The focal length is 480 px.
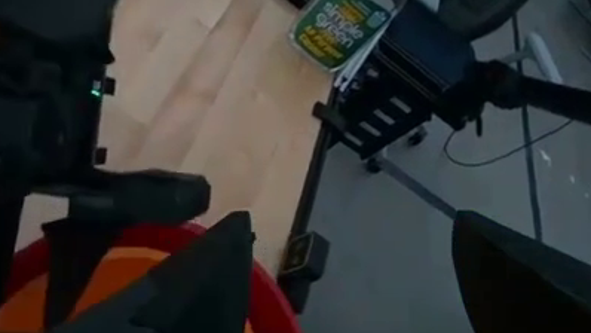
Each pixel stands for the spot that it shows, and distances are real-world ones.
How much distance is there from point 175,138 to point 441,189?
6.300 feet

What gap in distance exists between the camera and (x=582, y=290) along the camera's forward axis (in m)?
0.07

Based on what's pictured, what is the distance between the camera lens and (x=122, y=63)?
1.830ft

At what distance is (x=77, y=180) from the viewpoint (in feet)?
0.85

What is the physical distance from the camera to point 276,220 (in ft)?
1.92

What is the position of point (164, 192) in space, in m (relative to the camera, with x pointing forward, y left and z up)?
(0.242, 0.065, -0.013)

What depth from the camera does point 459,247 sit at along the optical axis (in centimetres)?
10.2

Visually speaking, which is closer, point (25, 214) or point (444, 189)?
point (25, 214)

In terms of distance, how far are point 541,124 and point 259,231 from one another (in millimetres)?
3187

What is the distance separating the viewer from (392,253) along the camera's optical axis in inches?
75.79

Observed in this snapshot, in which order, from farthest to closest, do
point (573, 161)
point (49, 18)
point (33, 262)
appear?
point (573, 161) > point (33, 262) > point (49, 18)

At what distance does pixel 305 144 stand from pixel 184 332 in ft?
2.02

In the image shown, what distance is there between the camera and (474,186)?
96.87 inches

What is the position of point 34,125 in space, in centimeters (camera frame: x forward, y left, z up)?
(21.6, 11.5, 1.8)

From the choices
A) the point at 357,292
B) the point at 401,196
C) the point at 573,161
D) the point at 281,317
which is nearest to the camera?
the point at 281,317

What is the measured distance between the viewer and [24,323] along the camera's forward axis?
312 mm

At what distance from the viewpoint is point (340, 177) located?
1.95 meters

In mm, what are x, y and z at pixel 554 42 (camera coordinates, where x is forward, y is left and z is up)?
(3585, -2009, 959)

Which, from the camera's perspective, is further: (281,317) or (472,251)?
(281,317)

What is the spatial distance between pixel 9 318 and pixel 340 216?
62.64 inches

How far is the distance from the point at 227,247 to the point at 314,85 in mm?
680

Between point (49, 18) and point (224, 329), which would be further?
point (49, 18)

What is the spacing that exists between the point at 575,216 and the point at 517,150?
511 millimetres
